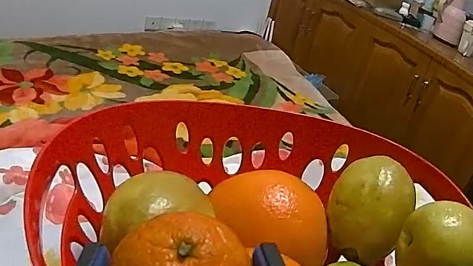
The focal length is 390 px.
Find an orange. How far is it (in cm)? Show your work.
Position in the image: (266, 204)
Endpoints: (215, 187), (327, 235)
Span in the image = sqrt((327 - 215)^2 + (235 - 187)^2) = 122 px
Actual span: about 7.3 cm
Distance = focal length * actual span / span in the image = 390 * 7.3 / 122 = 23.3 cm
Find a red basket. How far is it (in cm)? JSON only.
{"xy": [308, 147], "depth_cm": 27.7}
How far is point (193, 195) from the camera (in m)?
0.192
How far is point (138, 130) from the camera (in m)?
0.242
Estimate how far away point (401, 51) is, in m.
1.403
